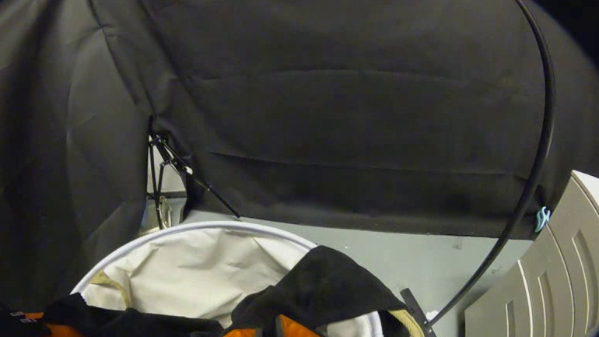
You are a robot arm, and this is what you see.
Operator: Where along the depth axis is the spot at (336, 218), counting from the camera? (in cm) Format: JSON
Robot: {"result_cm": 105.0}
Operator: Depth to the grey floor at (438, 262), please. (in cm) Format: JSON
Robot: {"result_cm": 92.2}
Operator: Depth of the spot at (396, 233) from the viewer? (in cm) Format: JSON
Robot: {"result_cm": 104.6}
Operator: What's the distance from my viewpoint to the spot at (99, 225)? (in cm) Format: JSON
Robot: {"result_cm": 67.2}
Operator: What is the depth value of the spot at (220, 131)? (in cm) Format: JSON
Robot: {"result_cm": 89.7}
Operator: If I'm looking through this camera, how far away is the spot at (262, 177)? (in cm) Format: JSON
Robot: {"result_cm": 99.8}
